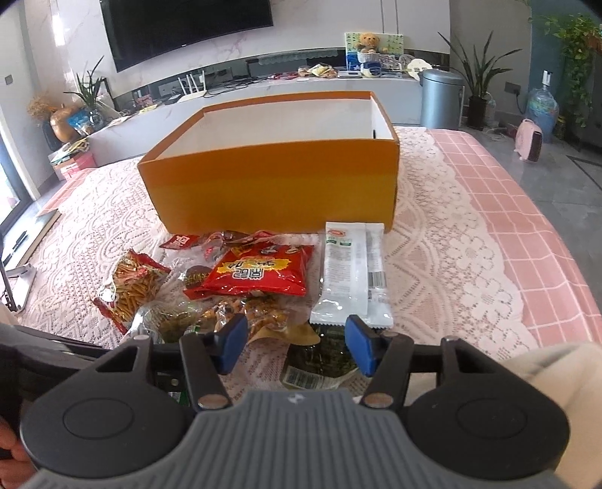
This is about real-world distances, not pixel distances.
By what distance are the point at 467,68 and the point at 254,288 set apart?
199.5 cm

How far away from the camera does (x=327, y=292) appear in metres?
0.22

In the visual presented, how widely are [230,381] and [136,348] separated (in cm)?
15.7

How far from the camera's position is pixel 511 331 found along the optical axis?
0.671ft

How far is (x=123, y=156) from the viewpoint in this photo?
1.80m

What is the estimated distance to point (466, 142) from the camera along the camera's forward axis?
1.594 feet

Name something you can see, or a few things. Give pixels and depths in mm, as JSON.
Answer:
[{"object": "orange box", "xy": [271, 184], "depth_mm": 285}, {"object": "red snack bag", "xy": [259, 271], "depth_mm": 234}, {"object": "dark green seaweed pack", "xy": [323, 361], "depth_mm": 203}, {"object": "white sachet", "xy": [348, 271], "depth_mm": 241}]

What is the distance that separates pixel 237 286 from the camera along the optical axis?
226 millimetres

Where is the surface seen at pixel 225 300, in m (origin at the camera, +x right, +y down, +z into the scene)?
(-0.064, 0.042, 0.247)

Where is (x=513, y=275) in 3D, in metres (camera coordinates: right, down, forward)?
(0.241, 0.024, 0.247)

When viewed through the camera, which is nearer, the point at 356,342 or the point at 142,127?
the point at 356,342

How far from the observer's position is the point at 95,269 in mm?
337

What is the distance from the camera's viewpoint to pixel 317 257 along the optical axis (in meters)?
0.30

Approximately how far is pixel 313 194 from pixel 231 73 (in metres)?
1.84

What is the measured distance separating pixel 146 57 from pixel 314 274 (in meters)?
2.08

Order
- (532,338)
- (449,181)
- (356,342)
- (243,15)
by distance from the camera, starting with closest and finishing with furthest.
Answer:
1. (356,342)
2. (532,338)
3. (449,181)
4. (243,15)

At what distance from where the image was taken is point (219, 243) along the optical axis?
282 millimetres
